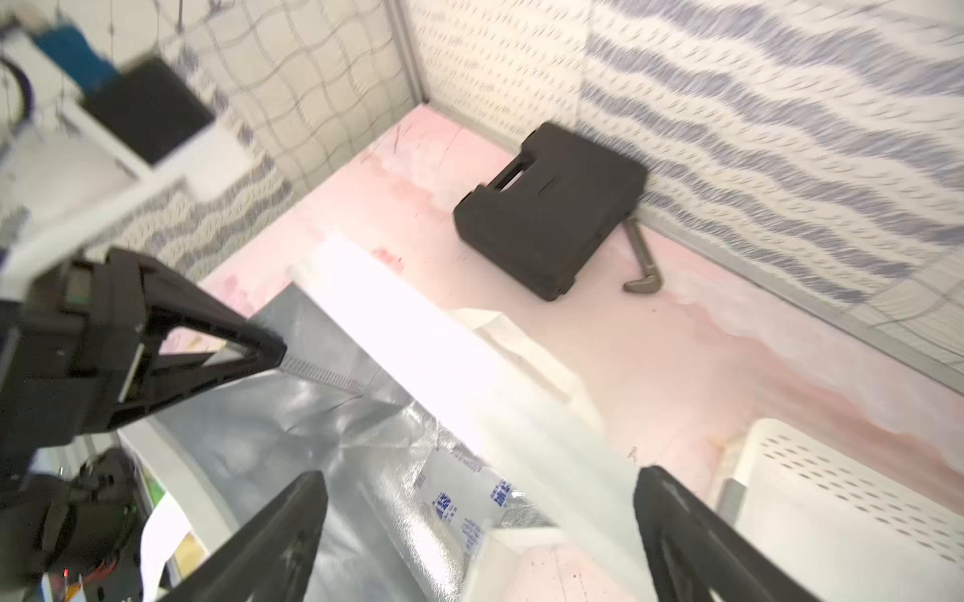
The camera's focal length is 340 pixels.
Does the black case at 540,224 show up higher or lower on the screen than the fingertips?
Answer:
higher
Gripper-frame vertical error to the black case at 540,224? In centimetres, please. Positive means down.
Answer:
3.7
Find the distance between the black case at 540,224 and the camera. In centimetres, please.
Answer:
45.6
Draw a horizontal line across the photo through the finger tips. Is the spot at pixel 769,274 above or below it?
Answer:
above
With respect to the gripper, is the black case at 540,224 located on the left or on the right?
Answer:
right
